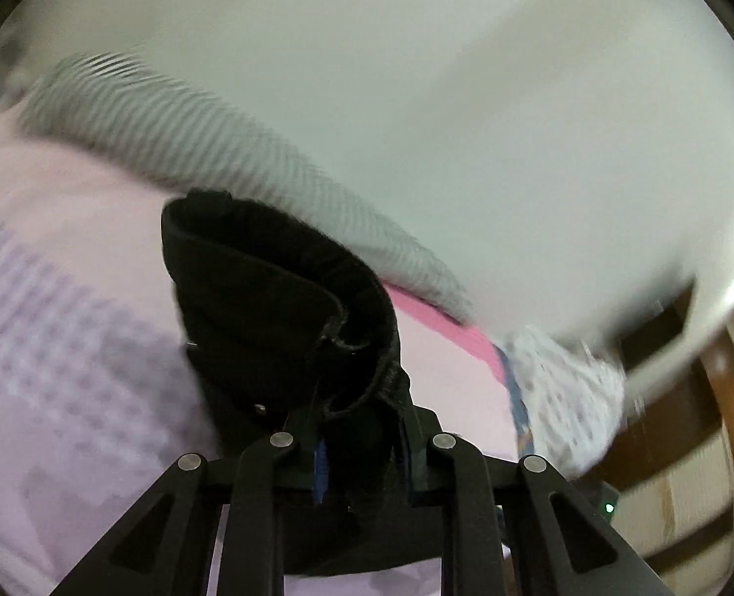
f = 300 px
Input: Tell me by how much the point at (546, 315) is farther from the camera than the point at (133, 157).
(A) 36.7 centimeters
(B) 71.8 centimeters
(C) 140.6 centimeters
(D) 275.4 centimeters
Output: (B) 71.8 centimeters
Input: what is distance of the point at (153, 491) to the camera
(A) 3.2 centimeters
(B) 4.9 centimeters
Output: (B) 4.9 centimeters
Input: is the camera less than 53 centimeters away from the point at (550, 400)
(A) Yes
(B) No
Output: (B) No
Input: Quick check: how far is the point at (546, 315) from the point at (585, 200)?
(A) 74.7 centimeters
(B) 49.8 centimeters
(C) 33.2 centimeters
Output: (B) 49.8 centimeters
